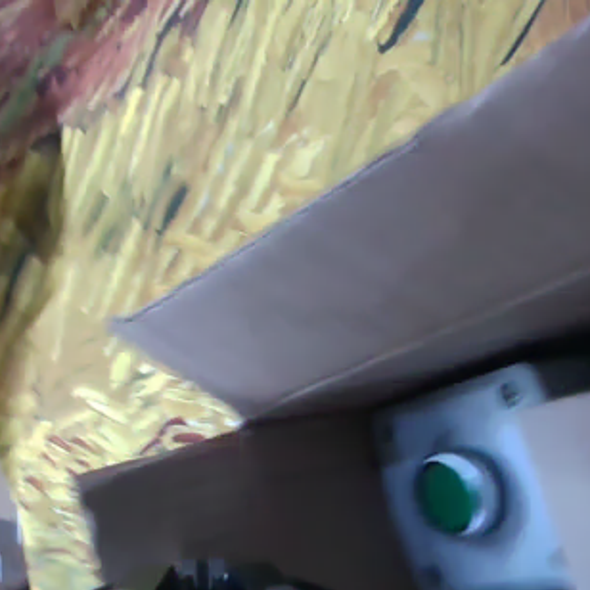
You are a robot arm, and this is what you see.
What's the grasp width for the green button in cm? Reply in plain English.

2.2 cm or so.

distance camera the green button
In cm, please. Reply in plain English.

Somewhere near 27.8 cm.

